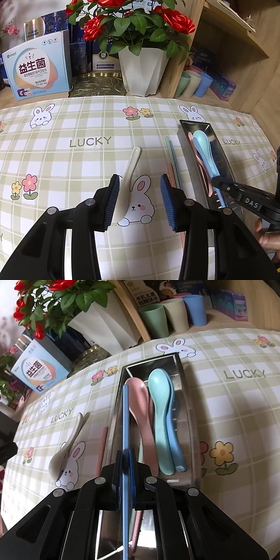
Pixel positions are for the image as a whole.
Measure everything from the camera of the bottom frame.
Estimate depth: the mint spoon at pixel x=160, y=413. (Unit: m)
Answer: Somewhere near 0.162 m.
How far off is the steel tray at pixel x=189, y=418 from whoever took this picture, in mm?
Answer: About 126 mm.
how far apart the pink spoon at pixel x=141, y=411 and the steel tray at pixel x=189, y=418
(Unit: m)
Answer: About 0.069 m.
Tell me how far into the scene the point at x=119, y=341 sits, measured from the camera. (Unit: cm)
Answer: About 33.5 cm.
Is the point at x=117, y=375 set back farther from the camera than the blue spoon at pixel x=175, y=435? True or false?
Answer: True.
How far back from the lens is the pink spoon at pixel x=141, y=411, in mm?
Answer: That's 176 mm.
